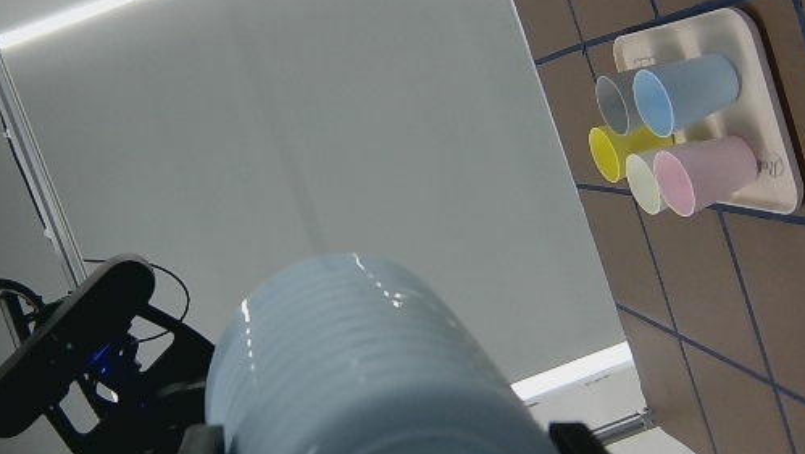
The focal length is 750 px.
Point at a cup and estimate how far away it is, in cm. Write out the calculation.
Pixel: (678, 94)
Edge pixels: (680, 62), (695, 122)
Size in the image = √((695 − 680)² + (122 − 62)²) = 62 px
Physical size ≈ 6.4 cm
Distance from the camera = focal length × physical size ÷ size in the image = 750 × 6.4 ÷ 62 = 77.4 cm
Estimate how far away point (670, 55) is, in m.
0.895
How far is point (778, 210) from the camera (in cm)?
79.3
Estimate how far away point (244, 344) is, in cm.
16.6
